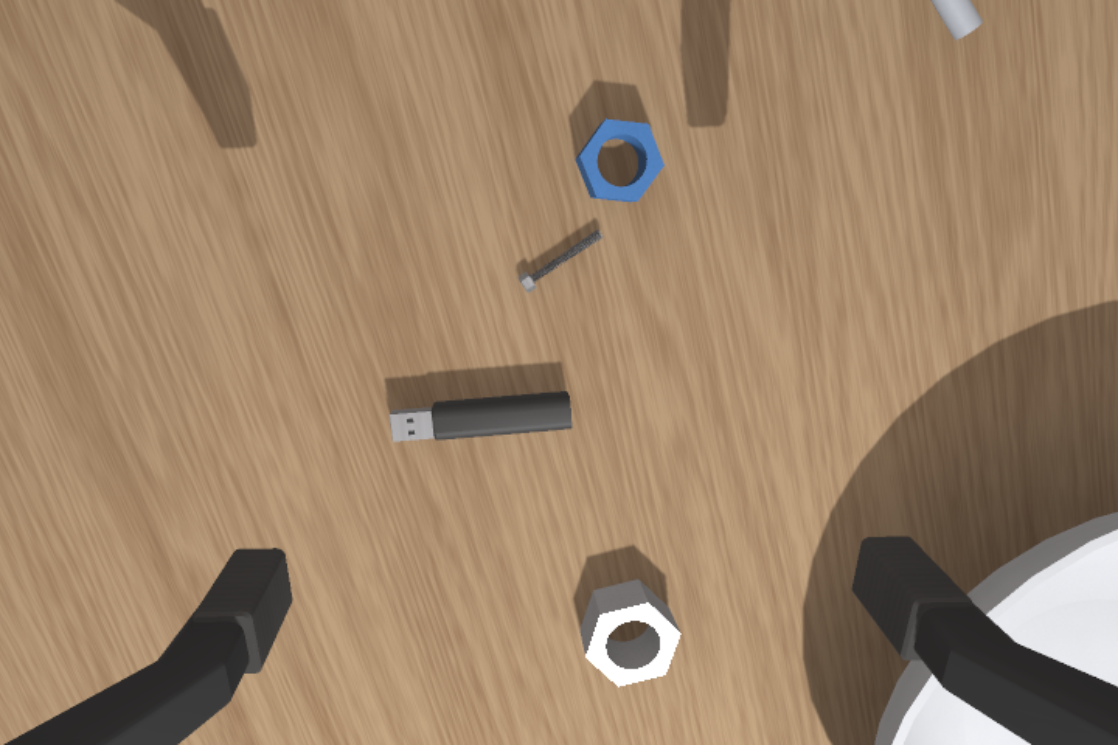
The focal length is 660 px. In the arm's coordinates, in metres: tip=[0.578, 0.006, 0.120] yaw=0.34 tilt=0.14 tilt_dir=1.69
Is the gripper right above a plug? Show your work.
Plug: pixel (483, 416)
Going straight down, the gripper lands at: (539, 426)
Gap right in the image ≈ -0.016 m
Gap up in the image ≈ 0.007 m
Image right, in the arm's axes = (cos(yaw), sin(yaw)) = (cos(0.34), sin(0.34)) = (0.943, 0.333)
Image up, in the arm's axes = (-sin(yaw), cos(yaw)) = (-0.333, 0.943)
Move = gap right × image right + gap up × image up = -0.016 × (0.943, 0.333) + 0.007 × (-0.333, 0.943) = (-0.017, 0.001) m
Goal = tip + move = (0.578, 0.006) + (-0.017, 0.001) = (0.561, 0.007) m
Distance to move = √((-0.017)² + 0.001²) = 0.017 m
Lined up (within 0.02 m)? 0.017 < 0.02, so yes
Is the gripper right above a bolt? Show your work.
Bolt: pixel (552, 266)
Going straight down, the gripper lands at: (539, 426)
Gap right in the image ≈ 0.004 m
Gap up in the image ≈ 0.047 m
Image right, in the arm's axes = (cos(yaw), sin(yaw)) = (cos(0.34), sin(0.34)) = (0.943, 0.333)
Image up, in the arm's axes = (-sin(yaw), cos(yaw)) = (-0.333, 0.943)
Move = gap right × image right + gap up × image up = 0.004 × (0.943, 0.333) + 0.047 × (-0.333, 0.943) = (-0.012, 0.046) m
Goal = tip + move = (0.578, 0.006) + (-0.012, 0.046) = (0.566, 0.052) m
Distance to move = √((-0.012)² + 0.046²) = 0.048 m
Lined up (within 0.02 m)? 0.048 ≥ 0.02, so no
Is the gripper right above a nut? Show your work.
Nut: pixel (637, 651)
Going straight down, the gripper lands at: (539, 426)
Gap right in the image ≈ 0.030 m
Gap up in the image ≈ -0.073 m
Image right, in the arm's axes = (cos(yaw), sin(yaw)) = (cos(0.34), sin(0.34)) = (0.943, 0.333)
Image up, in the arm's axes = (-sin(yaw), cos(yaw)) = (-0.333, 0.943)
Move = gap right × image right + gap up × image up = 0.030 × (0.943, 0.333) + (-0.073) × (-0.333, 0.943) = (0.053, -0.059) m
Goal = tip + move = (0.578, 0.006) + (0.053, -0.059) = (0.631, -0.053) m
Distance to move = √(0.053² + (-0.059)²) = 0.079 m
Lined up (within 0.02 m)? 0.079 ≥ 0.02, so no
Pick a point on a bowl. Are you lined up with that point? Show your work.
Bowl: pixel (1064, 621)
Going straight down, the gripper lands at: (539, 426)
Gap right in the image ≈ 0.170 m
Gap up in the image ≈ -0.071 m
Image right, in the arm's axes = (cos(yaw), sin(yaw)) = (cos(0.34), sin(0.34)) = (0.943, 0.333)
Image up, in the arm's axes = (-sin(yaw), cos(yaw)) = (-0.333, 0.943)
Move = gap right × image right + gap up × image up = 0.170 × (0.943, 0.333) + (-0.071) × (-0.333, 0.943) = (0.184, -0.010) m
Goal = tip + move = (0.578, 0.006) + (0.184, -0.010) = (0.762, -0.004) m
Distance to move = √(0.184² + (-0.010)²) = 0.184 m
Lined up (within 0.02 m)? 0.184 ≥ 0.02, so no
